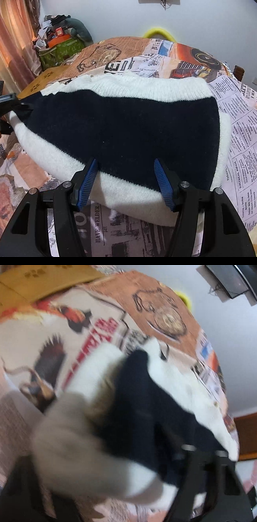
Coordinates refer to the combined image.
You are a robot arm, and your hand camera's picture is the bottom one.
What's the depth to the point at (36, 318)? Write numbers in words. Four inches
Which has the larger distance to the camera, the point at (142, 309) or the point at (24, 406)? The point at (142, 309)
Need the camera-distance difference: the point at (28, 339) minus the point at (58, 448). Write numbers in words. One inch
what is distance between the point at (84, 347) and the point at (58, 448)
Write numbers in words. Five inches
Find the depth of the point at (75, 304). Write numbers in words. Seven inches
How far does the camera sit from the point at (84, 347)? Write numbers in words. Six inches
